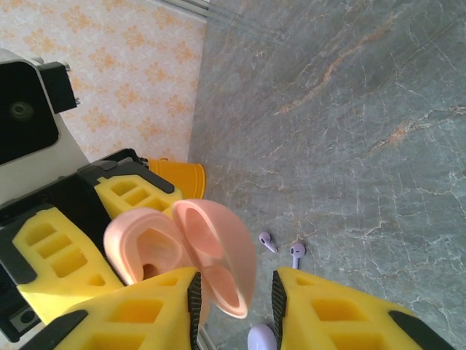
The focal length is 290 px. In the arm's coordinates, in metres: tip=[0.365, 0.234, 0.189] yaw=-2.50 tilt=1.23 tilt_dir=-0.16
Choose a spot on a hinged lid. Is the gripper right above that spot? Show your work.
Hinged lid: pixel (218, 251)
Going straight down, the gripper lands at: (241, 279)
Offset right in the picture ≈ -0.006 m
Offset up in the picture ≈ 0.010 m
Picture right, in the arm's axes = (cos(yaw), sin(yaw)) = (cos(-2.50), sin(-2.50)) = (-0.801, -0.598)
Picture up, in the arm's axes = (-sin(yaw), cos(yaw)) = (0.598, -0.801)
Move = offset right · picture right + offset up · picture up = -0.006 · (-0.801, -0.598) + 0.010 · (0.598, -0.801) = (0.011, -0.004) m
New position = tip + move = (0.365, 0.234) + (0.011, -0.004) = (0.376, 0.230) m
Length of the move = √(0.011² + (-0.004)²) = 0.012 m
Lined up (within 0.02 m)? 0.012 < 0.02, so yes
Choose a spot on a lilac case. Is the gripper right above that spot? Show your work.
Lilac case: pixel (263, 339)
Going straight down, the gripper lands at: (241, 279)
Offset right in the picture ≈ -0.233 m (measured in the arm's xy plane; from this camera angle, the point appears right of the landing spot)
Offset up in the picture ≈ -0.086 m
Picture right, in the arm's axes = (cos(yaw), sin(yaw)) = (cos(-2.50), sin(-2.50)) = (-0.801, -0.598)
Picture up, in the arm's axes = (-sin(yaw), cos(yaw)) = (0.598, -0.801)
Move = offset right · picture right + offset up · picture up = -0.233 · (-0.801, -0.598) + (-0.086) · (0.598, -0.801) = (0.135, 0.208) m
New position = tip + move = (0.365, 0.234) + (0.135, 0.208) = (0.500, 0.442) m
Length of the move = √(0.135² + 0.208²) = 0.248 m
Lined up (within 0.02 m)? 0.248 ≥ 0.02, so no
